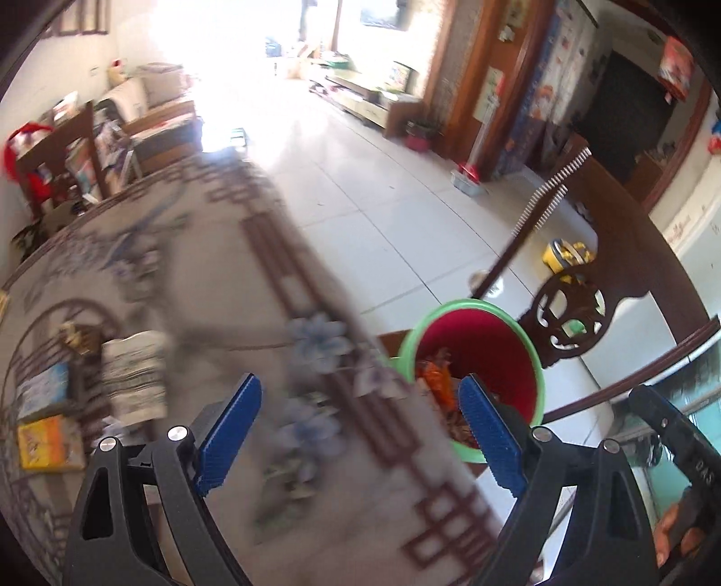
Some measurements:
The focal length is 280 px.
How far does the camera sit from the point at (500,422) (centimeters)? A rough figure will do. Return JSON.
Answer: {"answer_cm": 8}
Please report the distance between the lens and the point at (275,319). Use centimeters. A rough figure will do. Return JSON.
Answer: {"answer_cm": 29}
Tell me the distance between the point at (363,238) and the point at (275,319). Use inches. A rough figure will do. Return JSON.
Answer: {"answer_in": 46}
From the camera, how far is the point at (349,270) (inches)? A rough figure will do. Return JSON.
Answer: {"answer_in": 50}
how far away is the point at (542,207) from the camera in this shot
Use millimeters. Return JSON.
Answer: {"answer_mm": 405}
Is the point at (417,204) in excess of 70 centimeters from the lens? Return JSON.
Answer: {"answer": true}
